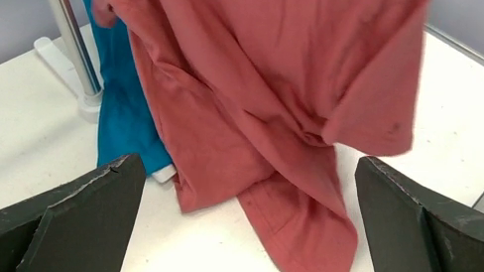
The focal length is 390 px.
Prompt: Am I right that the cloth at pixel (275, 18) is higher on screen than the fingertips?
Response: yes

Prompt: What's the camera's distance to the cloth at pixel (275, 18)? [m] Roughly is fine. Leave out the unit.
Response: 0.38

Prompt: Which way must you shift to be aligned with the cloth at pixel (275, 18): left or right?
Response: right

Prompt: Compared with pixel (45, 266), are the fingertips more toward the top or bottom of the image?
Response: top

